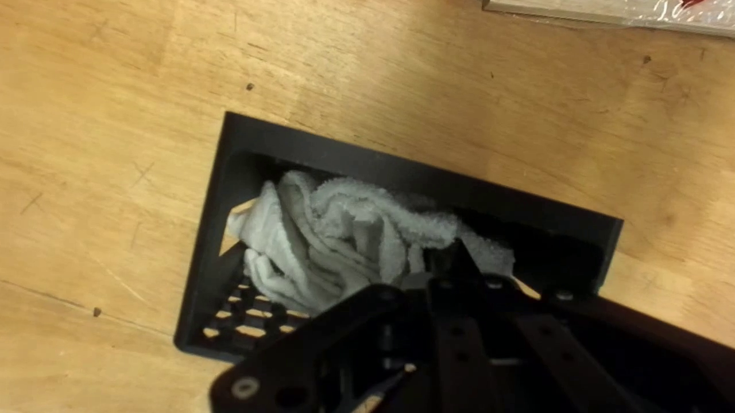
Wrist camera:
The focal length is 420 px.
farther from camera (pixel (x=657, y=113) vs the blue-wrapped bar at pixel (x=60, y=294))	blue-wrapped bar not found
real distance pixel (x=536, y=28) to pixel (x=642, y=38)	6.9 cm
the white cloth at pixel (x=345, y=241) depth	19.3 cm
